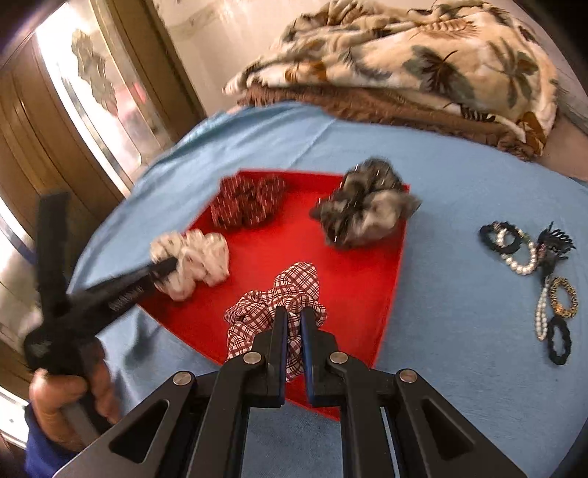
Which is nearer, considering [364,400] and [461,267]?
[364,400]

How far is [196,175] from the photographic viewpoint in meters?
0.42

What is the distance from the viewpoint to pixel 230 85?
2.078 feet

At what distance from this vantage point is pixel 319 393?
0.211 feet

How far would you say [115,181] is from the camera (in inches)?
27.83

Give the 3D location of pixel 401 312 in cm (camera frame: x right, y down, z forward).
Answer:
(9.7, 5.1, 17.7)

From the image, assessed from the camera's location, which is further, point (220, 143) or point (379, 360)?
point (220, 143)

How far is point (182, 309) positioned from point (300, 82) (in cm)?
52.3

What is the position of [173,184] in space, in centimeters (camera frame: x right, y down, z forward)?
(-25.7, -15.2, 43.2)

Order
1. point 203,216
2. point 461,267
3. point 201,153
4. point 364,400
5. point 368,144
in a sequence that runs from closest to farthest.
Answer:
1. point 364,400
2. point 461,267
3. point 203,216
4. point 368,144
5. point 201,153

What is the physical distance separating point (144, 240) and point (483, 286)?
0.48 meters

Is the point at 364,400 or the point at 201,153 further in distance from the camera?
the point at 201,153

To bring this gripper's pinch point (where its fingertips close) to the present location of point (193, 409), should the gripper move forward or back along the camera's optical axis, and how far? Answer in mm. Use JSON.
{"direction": "back", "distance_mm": 73}

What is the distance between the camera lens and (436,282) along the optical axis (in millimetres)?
183

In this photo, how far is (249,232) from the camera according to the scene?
0.27m

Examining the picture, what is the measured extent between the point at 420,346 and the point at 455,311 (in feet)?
0.16

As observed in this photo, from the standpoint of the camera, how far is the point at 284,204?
291 millimetres

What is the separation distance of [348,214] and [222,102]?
3.890 ft

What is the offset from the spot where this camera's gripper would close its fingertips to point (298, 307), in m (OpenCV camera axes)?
(0.004, -0.005, 0.002)

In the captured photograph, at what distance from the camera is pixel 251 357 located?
0.254 ft

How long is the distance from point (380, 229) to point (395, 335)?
0.294 ft

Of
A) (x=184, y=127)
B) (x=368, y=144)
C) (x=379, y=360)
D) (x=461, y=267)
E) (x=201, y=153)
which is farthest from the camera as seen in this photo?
(x=184, y=127)

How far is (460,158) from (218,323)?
440 millimetres

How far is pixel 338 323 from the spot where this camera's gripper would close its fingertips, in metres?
0.07

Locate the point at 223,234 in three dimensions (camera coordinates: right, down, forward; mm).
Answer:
(-86, -26, 282)

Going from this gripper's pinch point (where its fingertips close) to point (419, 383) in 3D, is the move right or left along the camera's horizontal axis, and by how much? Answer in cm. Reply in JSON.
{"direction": "right", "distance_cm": 4.4}

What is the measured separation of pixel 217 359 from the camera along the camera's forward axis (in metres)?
0.18
